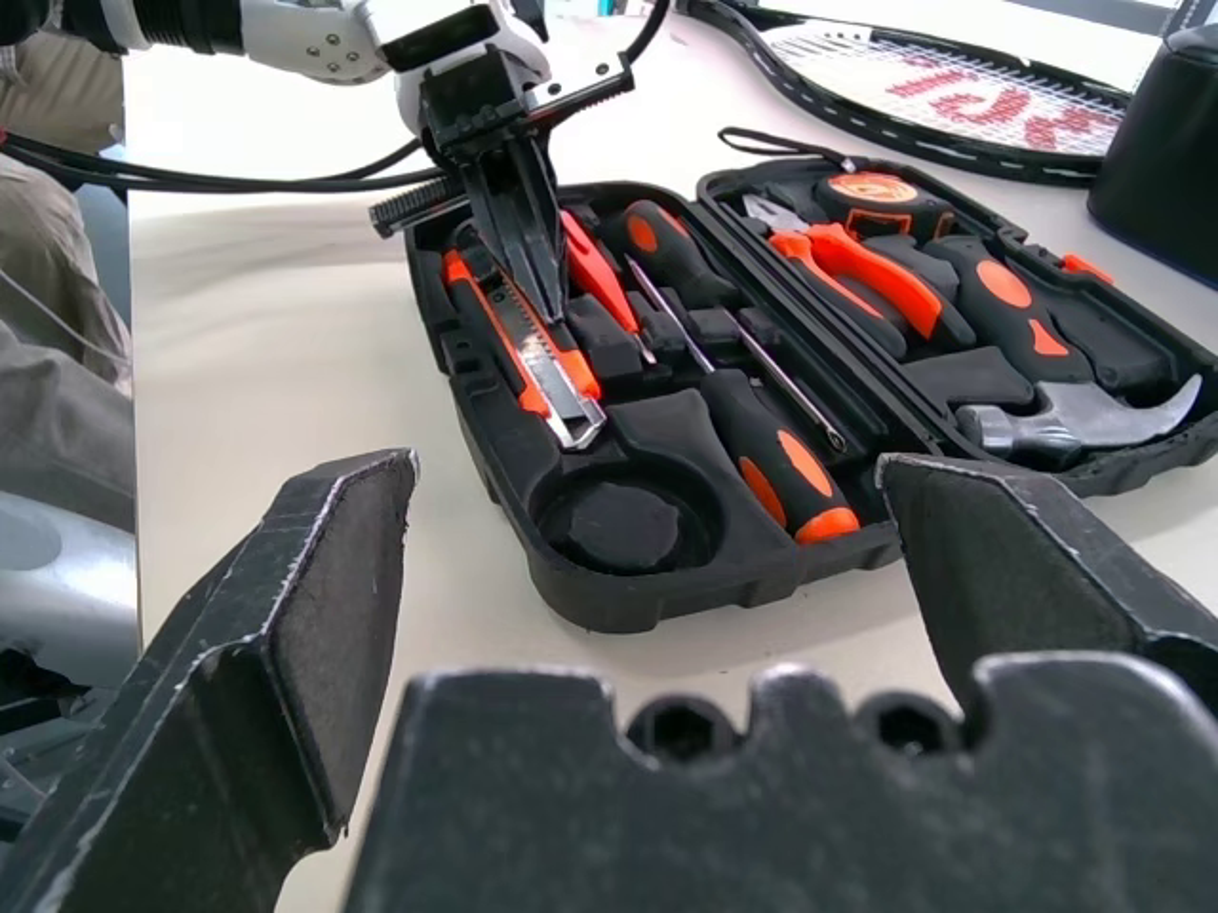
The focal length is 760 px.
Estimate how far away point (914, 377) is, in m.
0.280
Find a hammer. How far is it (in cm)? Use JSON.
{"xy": [1080, 419], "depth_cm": 27.0}
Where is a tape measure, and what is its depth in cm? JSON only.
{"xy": [872, 204], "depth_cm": 37.6}
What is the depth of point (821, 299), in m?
0.307
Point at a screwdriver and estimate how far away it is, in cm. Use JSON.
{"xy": [785, 474], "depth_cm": 23.7}
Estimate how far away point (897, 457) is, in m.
0.102
